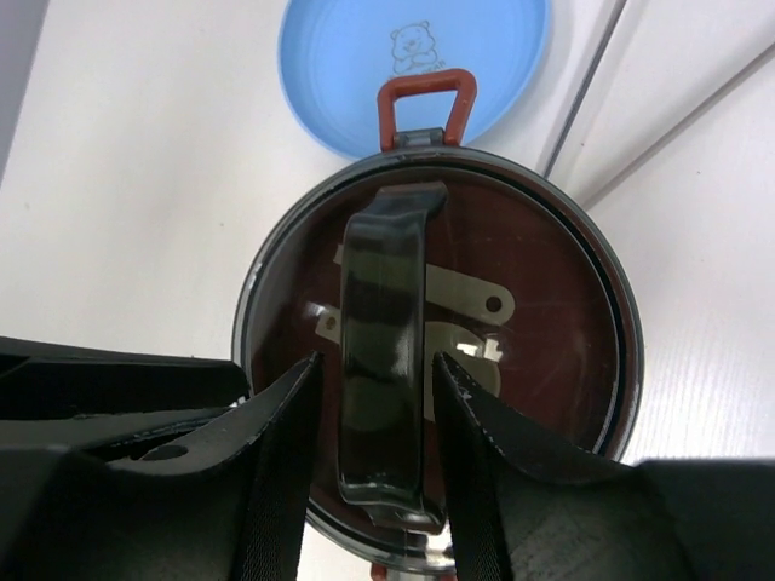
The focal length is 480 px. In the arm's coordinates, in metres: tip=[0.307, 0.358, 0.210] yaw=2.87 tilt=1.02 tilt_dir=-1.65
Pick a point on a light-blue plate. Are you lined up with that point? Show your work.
Light-blue plate: at (343, 47)
Going straight down, the gripper lands at: (375, 359)
Offset right in the image ≈ -0.086 m
Offset up in the image ≈ 0.240 m
Image right, in the arm's axes = (cos(yaw), sin(yaw)) = (cos(2.87), sin(2.87)) = (-0.963, 0.268)
Image up, in the arm's axes = (-sin(yaw), cos(yaw)) = (-0.268, -0.963)
Move = offset right × image right + offset up × image up = -0.086 × (-0.963, 0.268) + 0.240 × (-0.268, -0.963) = (0.018, -0.254) m
Goal = tip + move = (0.307, 0.358) + (0.018, -0.254) = (0.325, 0.104) m
Distance to move = √(0.018² + (-0.254)²) = 0.255 m
Lined up (within 0.02 m)? 0.255 ≥ 0.02, so no
